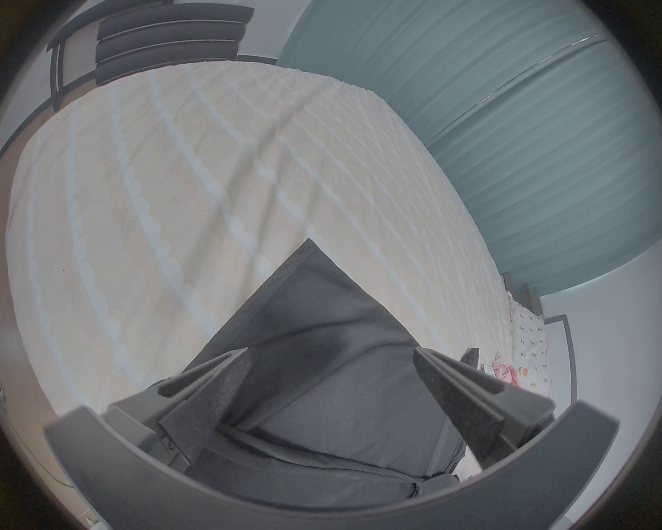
Input: How far is the spot at pixel <348, 222> away from the spot at pixel <184, 298>? Use m.
Output: 0.22 metres
Input: How far is the spot at pixel <207, 318> away from the spot at pixel <298, 178>? Use m.
Output: 0.21 metres
Input: How far is the spot at pixel <444, 347> away from the spot at pixel <189, 219>? Use m.
Output: 0.45 metres
Input: Which is the far one, the spot at pixel <184, 298> or the spot at pixel <316, 265>?
Output: the spot at pixel <316, 265>
Input: Give me the depth of the spot at pixel <189, 219>. Use m.
Output: 0.14 metres
Input: In this picture, how far from the camera is the spot at pixel <207, 318>? Use m.
Output: 0.13 metres
